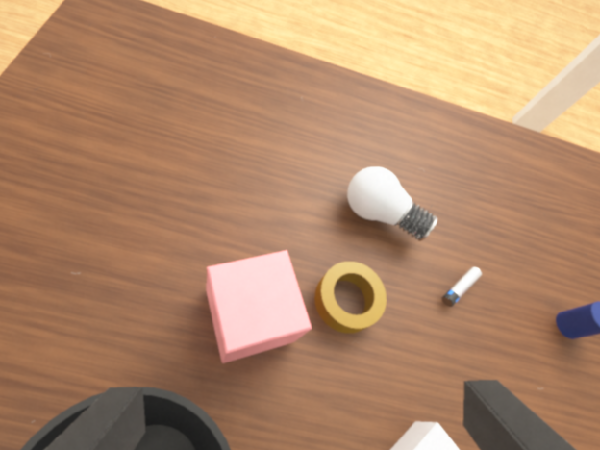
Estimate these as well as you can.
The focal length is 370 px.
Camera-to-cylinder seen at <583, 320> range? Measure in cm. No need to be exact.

30 cm

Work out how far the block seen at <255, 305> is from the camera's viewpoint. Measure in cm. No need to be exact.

22 cm

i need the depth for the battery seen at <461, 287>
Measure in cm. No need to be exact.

31 cm

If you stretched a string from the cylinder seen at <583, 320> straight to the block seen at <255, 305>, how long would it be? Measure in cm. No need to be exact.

27 cm

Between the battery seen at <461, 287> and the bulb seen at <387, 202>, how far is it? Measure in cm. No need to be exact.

9 cm

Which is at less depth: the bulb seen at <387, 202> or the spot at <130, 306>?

the spot at <130, 306>

